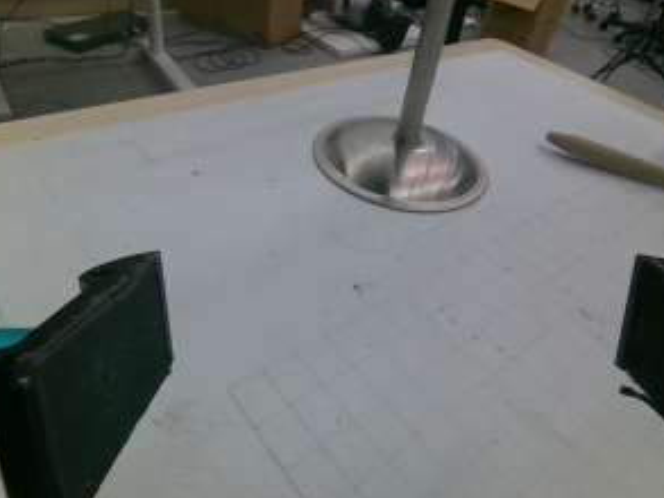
Estimate the distance between the camera and point x=279, y=349. Use feet.
0.8 ft.
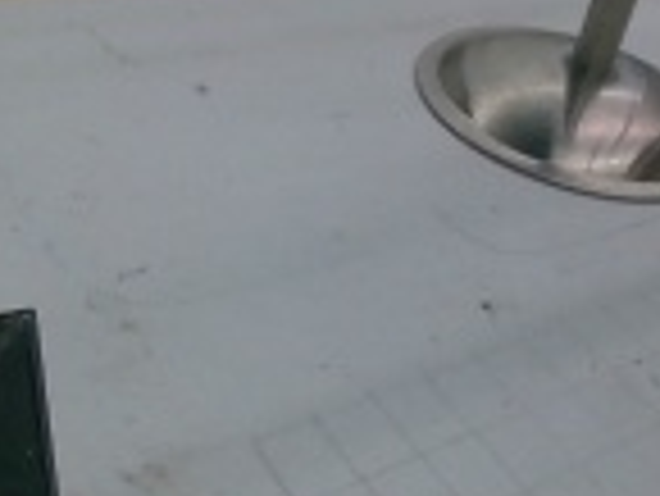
Estimate the distance between the camera and point x=434, y=70. Use feet.
1.5 ft.
